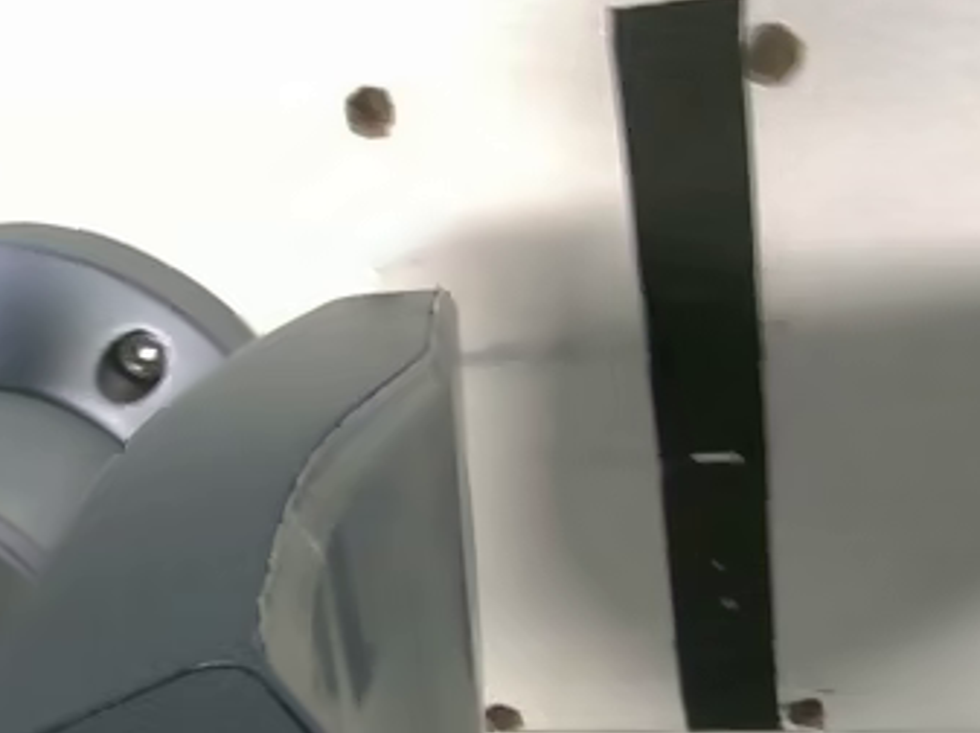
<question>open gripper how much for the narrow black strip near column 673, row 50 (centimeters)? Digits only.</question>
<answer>1.9</answer>
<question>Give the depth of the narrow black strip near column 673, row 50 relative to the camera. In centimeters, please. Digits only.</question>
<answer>17.5</answer>
